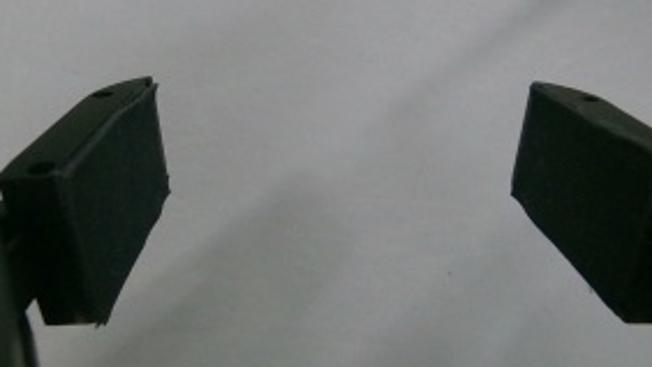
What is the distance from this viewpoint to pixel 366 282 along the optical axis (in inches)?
5.31

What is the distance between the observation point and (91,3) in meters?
0.16

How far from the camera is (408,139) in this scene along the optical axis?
0.15 meters

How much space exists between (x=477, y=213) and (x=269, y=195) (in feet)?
0.20

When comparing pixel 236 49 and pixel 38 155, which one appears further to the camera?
pixel 236 49

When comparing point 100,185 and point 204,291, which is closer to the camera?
point 100,185

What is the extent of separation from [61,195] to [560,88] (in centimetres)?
9.3

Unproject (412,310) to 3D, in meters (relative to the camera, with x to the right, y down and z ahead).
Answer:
(0.022, 0.033, 0.133)

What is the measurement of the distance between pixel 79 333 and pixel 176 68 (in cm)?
8.2

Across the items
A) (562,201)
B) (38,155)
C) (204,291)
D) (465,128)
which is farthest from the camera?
(465,128)

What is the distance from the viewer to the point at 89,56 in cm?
15.5

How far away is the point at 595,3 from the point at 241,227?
5.76 inches

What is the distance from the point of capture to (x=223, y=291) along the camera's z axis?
5.16 inches

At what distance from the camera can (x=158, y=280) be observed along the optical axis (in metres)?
0.13

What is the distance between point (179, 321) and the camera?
0.13 metres

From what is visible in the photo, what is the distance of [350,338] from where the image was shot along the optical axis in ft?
0.42

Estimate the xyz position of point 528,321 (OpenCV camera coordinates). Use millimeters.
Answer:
(53, 36, 134)

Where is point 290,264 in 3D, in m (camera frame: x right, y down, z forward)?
(-0.010, 0.022, 0.135)

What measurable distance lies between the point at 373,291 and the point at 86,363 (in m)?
0.07

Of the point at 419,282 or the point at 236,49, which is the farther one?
the point at 236,49

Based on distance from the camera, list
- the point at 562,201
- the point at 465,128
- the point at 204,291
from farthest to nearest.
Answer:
the point at 465,128
the point at 204,291
the point at 562,201

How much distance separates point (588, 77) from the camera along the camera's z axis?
0.16 meters

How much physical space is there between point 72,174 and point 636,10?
0.19 meters
